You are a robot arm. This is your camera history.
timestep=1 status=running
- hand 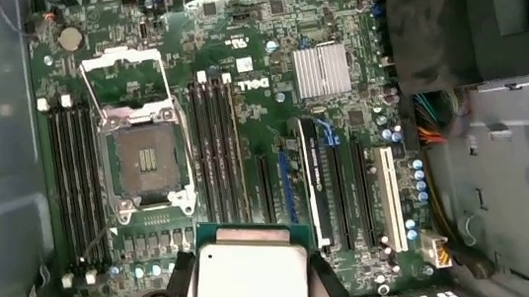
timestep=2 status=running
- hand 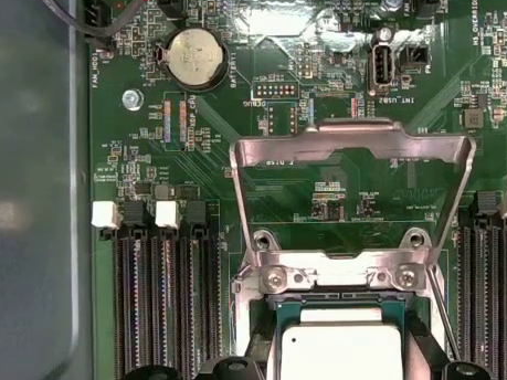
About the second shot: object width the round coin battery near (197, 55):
0.9 in.
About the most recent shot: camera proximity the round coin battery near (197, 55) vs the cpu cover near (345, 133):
The cpu cover.
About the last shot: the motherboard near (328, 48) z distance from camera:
6.3 in.
